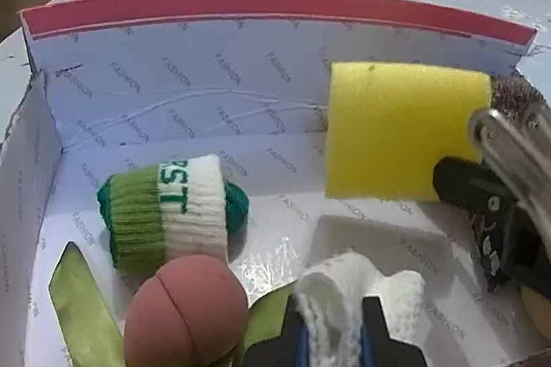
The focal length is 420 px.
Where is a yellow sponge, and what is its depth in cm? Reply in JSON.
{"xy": [393, 118], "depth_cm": 15.7}
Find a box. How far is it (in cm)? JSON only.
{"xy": [136, 81], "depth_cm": 18.9}
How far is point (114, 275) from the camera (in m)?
0.163
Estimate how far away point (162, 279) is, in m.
0.130
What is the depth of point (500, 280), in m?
0.185
